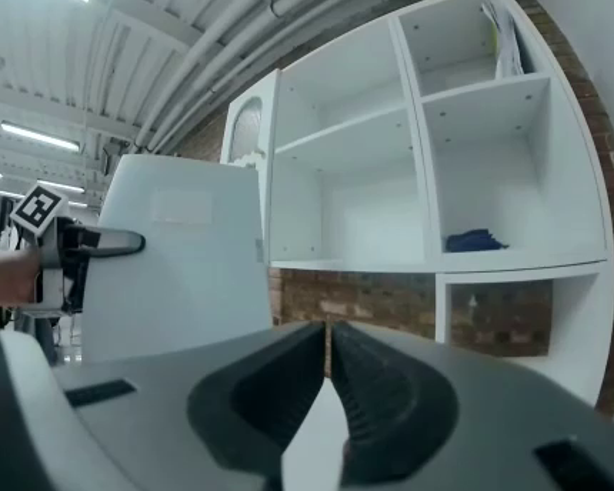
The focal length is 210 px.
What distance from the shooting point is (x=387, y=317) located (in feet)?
2.203

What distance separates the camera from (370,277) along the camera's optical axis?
71.7 centimetres

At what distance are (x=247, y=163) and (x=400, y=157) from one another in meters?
0.474

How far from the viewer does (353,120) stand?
42.1cm

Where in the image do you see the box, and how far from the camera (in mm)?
(170, 266), 267 mm

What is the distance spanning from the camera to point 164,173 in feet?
0.981

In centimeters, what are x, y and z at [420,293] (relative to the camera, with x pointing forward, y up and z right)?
(60.7, -15.3, 34.2)

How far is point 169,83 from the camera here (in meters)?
1.266

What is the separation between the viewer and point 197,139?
184.6cm

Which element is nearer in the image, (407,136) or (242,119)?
(407,136)

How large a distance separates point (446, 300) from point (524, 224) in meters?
0.326

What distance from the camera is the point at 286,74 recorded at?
1.978 feet

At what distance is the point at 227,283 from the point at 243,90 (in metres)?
1.682

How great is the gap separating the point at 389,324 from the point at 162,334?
2.084ft

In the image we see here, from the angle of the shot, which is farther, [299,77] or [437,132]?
[299,77]

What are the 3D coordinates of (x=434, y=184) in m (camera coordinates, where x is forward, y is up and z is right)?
(0.320, 0.100, 0.218)

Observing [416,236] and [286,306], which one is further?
[286,306]

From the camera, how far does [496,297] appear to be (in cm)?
46.2
